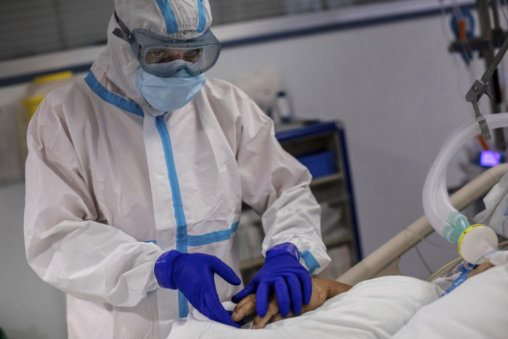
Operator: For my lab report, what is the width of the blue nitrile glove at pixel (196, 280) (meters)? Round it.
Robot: ~0.1 m
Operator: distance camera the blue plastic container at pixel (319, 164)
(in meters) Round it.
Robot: ~3.0 m
